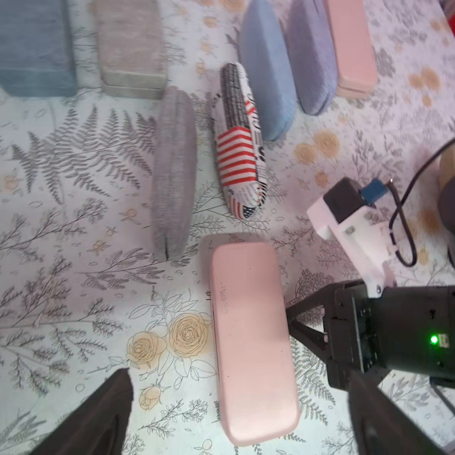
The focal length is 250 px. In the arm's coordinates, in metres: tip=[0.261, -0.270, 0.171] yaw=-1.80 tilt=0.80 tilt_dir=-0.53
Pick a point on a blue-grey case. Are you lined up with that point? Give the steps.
Blue-grey case: at (309, 40)
Spot straight below the gripper: (197, 340)
Offset right in the picture ≈ 0.112 m
Offset up in the picture ≈ 0.321 m
Picture right, in the arm's axes = (cos(yaw), sin(yaw)) = (cos(-1.80), sin(-1.80)) = (-0.227, -0.974)
Picture up, in the arm's axes = (-sin(yaw), cos(yaw)) = (0.974, -0.227)
Move = offset right * picture right + offset up * picture up = 0.112 * (-0.227, -0.974) + 0.321 * (0.974, -0.227) = (0.287, -0.182) m
New position = tip + move = (0.261, -0.270) + (0.287, -0.182) = (0.548, -0.452) m
Distance to move = sqrt(0.287^2 + (-0.182)^2) = 0.340 m
Lined up (within 0.02 m)? 0.340 >= 0.02, so no
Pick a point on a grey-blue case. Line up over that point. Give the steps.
Grey-blue case: at (26, 27)
Spot straight below the gripper: (197, 340)
Offset right in the picture ≈ -0.176 m
Offset up in the picture ≈ 0.268 m
Picture right, in the arm's axes = (cos(yaw), sin(yaw)) = (cos(-1.80), sin(-1.80)) = (-0.227, -0.974)
Picture up, in the arm's axes = (-sin(yaw), cos(yaw)) = (0.974, -0.227)
Move = offset right * picture right + offset up * picture up = -0.176 * (-0.227, -0.974) + 0.268 * (0.974, -0.227) = (0.301, 0.111) m
New position = tip + move = (0.261, -0.270) + (0.301, 0.111) = (0.562, -0.159) m
Distance to move = sqrt(0.301^2 + 0.111^2) = 0.321 m
Already lined up (within 0.02 m)? 0.321 >= 0.02, so no
